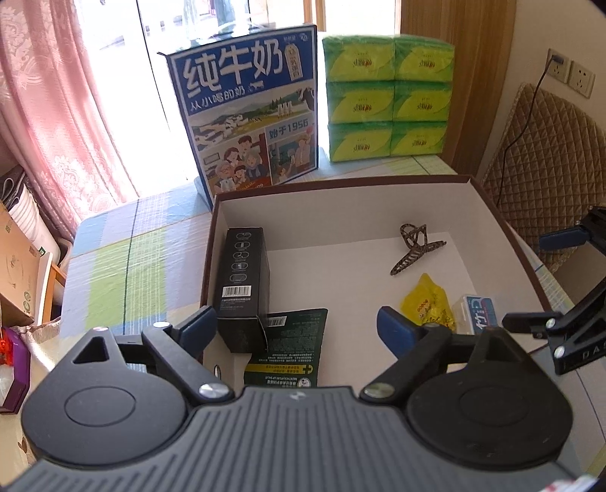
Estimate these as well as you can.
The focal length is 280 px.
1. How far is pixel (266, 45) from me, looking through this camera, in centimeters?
30.0 centimeters
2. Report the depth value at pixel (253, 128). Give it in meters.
0.379 meters
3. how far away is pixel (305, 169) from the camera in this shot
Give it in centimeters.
49.0 centimeters
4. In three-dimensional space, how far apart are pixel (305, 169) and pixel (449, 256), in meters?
0.282 meters
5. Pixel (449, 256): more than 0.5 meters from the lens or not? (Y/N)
N
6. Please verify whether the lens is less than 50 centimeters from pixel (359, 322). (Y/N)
Y
